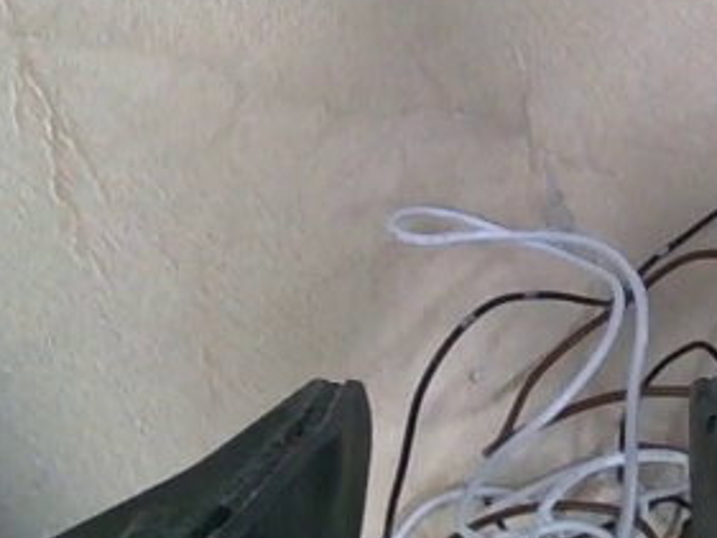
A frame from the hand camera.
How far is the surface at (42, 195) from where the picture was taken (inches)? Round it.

8 in

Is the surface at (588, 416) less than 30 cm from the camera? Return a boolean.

true

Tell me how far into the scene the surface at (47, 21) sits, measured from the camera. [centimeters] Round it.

21 cm

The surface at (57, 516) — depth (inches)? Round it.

8 in

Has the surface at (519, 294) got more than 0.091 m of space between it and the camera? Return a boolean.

true

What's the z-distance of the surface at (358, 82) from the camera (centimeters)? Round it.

22 cm

